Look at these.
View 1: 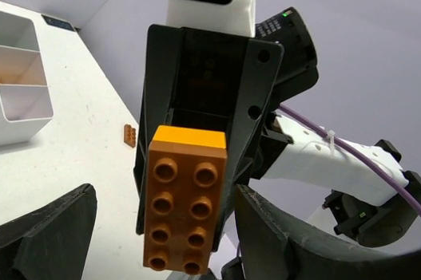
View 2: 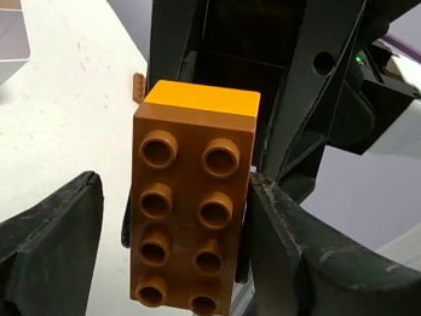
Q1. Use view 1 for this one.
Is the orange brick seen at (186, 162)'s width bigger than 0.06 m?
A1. no

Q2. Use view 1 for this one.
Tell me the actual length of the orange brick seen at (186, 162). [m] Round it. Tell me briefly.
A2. Somewhere around 0.07 m.

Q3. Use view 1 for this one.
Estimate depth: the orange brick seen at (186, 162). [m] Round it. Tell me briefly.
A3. Depth: 0.13 m.

